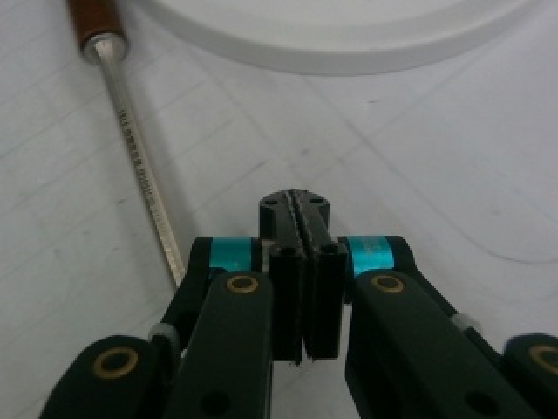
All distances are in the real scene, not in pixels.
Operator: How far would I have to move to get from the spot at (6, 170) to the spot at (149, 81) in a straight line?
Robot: 6 cm
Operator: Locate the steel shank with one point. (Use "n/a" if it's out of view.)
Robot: (145, 184)
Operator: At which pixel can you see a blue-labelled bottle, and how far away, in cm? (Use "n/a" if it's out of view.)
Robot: n/a
